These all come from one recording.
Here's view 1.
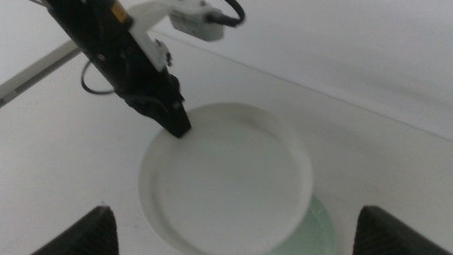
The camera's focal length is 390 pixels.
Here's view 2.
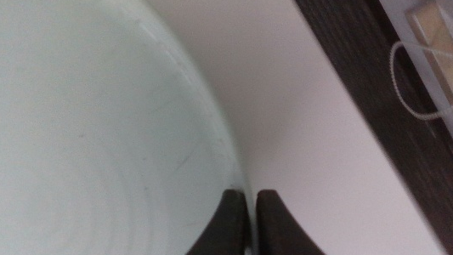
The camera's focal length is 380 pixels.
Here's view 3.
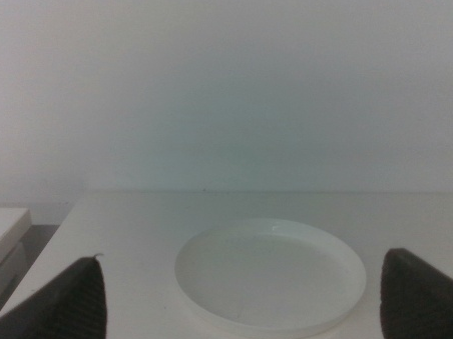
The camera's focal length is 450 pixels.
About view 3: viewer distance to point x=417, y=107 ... 613 mm
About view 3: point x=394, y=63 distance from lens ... 589 mm
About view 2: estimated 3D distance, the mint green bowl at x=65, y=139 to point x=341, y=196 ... 109 mm
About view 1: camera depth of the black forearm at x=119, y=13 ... 344 mm
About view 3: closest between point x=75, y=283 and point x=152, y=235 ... point x=75, y=283
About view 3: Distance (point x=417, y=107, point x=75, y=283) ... 599 mm
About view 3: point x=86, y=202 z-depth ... 632 mm
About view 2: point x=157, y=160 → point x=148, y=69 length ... 34 mm
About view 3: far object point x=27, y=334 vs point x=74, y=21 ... point x=74, y=21
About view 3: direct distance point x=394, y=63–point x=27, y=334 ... 591 mm
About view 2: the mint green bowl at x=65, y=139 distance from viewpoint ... 141 mm
